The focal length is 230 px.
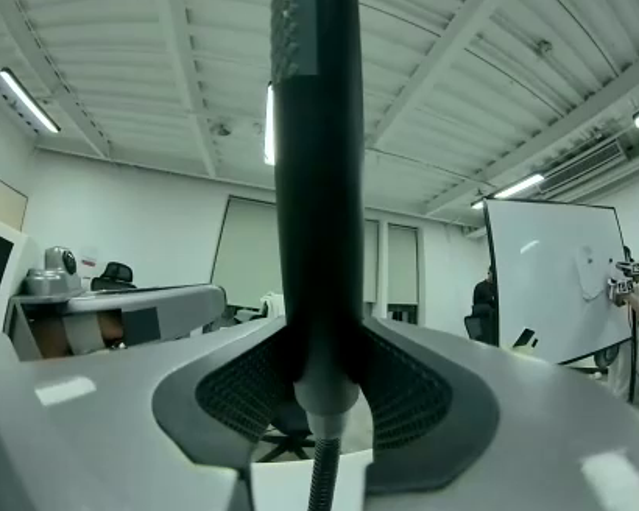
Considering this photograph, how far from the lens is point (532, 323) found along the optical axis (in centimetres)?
88.0

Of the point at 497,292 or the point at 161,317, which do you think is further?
the point at 497,292

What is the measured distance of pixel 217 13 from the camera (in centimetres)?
100.4

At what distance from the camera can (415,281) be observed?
3966 millimetres

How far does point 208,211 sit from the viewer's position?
3305mm

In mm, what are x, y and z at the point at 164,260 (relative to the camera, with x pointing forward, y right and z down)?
(3060, -2182, 153)

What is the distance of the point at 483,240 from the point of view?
420.6 centimetres

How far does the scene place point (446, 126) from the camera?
1.95m

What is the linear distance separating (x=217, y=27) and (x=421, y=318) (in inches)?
177.09

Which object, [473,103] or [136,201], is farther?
[136,201]

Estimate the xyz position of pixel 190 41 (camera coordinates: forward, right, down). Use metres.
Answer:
(1.214, -1.039, -1.580)

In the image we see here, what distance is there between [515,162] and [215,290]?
3173 mm

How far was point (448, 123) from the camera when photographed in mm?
1902

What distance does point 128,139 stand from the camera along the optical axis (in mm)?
2560

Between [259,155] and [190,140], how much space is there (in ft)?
3.05

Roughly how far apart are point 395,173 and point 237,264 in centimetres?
256.9

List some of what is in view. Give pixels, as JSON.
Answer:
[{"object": "whiteboard", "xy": [554, 279]}, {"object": "hose", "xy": [315, 499]}]

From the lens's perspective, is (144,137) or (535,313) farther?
(144,137)
